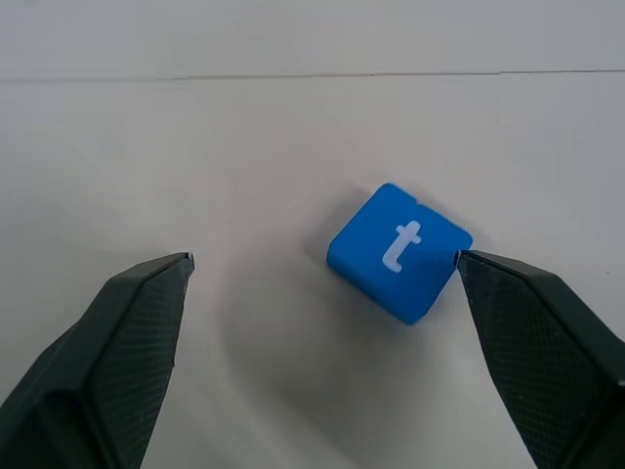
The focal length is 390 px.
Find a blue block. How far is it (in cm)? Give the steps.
Position in the image: (395, 249)
Edge pixels: (350, 220), (445, 284)
Apparent span = √((445 − 350)² + (284 − 220)²) = 115 px
Physical span ≈ 3.3 cm
Depth = focal length × physical span ÷ apparent span = 390 × 3.3 ÷ 115 = 11.2 cm
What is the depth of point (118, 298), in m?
0.07
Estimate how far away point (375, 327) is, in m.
0.12
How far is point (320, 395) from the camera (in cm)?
10.4
